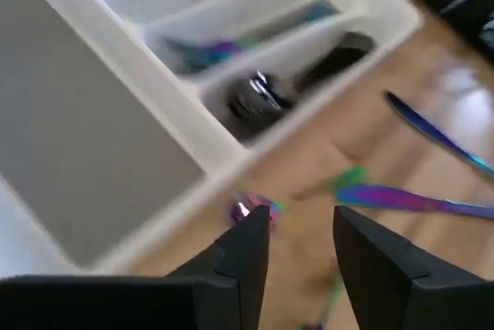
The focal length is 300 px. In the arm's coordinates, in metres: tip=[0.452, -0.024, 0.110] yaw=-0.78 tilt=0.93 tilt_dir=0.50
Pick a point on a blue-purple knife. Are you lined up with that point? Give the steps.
Blue-purple knife: at (448, 203)
Going straight down, the gripper lands at: (229, 270)
Error right in the image ≈ 0.203 m
Error up in the image ≈ 0.071 m
Image right, in the arm's axes = (cos(yaw), sin(yaw)) = (cos(-0.78), sin(-0.78)) = (0.711, -0.703)
Image up, in the arm's axes = (-sin(yaw), cos(yaw)) = (0.703, 0.711)
Move = error right × image right + error up × image up = 0.203 × (0.711, -0.703) + 0.071 × (0.703, 0.711) = (0.194, -0.092) m
New position = tip + move = (0.452, -0.024) + (0.194, -0.092) = (0.646, -0.116) m
Length of the move = √(0.194² + (-0.092)²) = 0.215 m
Lined up (within 0.02 m)? 0.215 ≥ 0.02, so no
